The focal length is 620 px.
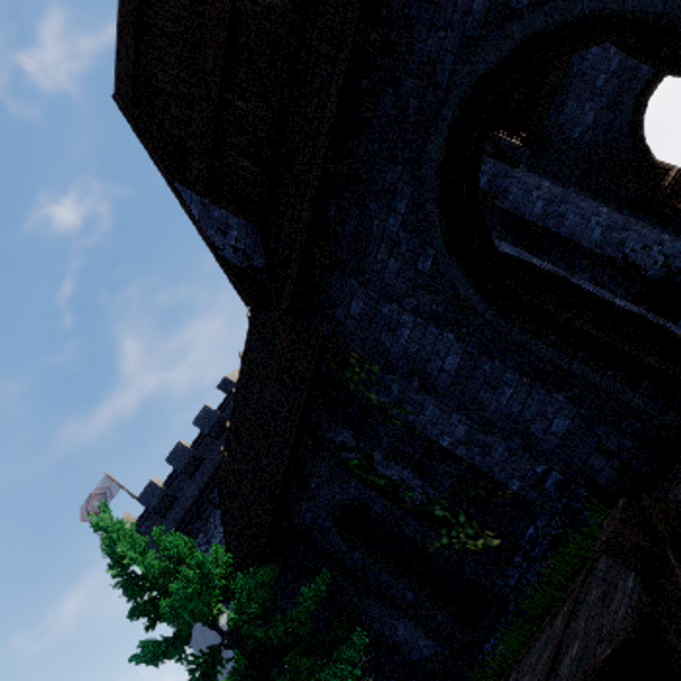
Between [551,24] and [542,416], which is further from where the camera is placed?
[542,416]

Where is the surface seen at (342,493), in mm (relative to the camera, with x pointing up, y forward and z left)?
(-3529, 14175, -65)

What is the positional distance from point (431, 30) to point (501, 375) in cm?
392

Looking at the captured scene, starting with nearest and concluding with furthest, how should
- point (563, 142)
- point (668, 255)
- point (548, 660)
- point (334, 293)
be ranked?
point (548, 660) < point (334, 293) < point (668, 255) < point (563, 142)

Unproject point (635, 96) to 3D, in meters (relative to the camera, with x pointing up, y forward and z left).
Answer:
(6.11, 15.38, -7.42)

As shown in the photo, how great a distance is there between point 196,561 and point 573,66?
605 inches

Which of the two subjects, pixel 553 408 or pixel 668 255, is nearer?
pixel 553 408

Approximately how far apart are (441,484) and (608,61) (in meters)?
11.6

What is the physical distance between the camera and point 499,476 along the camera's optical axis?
11.4 metres

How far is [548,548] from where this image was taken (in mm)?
11111

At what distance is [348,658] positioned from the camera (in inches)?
479

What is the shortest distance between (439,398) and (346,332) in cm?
157

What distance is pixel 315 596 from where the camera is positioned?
43.2 ft

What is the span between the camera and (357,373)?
1228 centimetres

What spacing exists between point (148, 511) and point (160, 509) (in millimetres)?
984

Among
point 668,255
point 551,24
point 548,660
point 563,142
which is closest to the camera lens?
point 551,24

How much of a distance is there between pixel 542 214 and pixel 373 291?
27.1 feet

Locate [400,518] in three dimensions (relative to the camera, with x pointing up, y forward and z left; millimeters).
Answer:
(-3910, 13438, -1330)

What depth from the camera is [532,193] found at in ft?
48.0

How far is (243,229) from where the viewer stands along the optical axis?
29.3 ft

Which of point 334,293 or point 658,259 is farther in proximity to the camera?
point 658,259

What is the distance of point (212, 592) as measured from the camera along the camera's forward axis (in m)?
14.2

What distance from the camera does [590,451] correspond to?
712 centimetres
